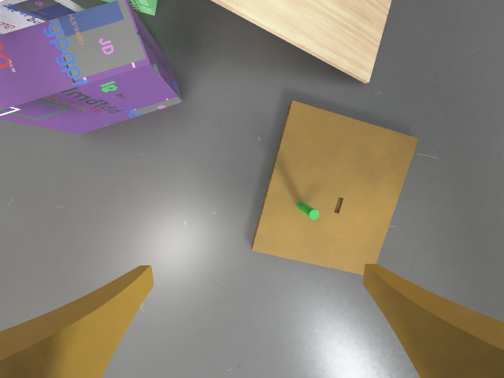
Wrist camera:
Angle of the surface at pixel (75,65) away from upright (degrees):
90
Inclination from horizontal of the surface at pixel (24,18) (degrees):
68
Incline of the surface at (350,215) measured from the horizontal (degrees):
0
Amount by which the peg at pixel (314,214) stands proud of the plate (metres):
0.036
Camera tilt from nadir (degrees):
8
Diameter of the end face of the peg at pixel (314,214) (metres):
0.008
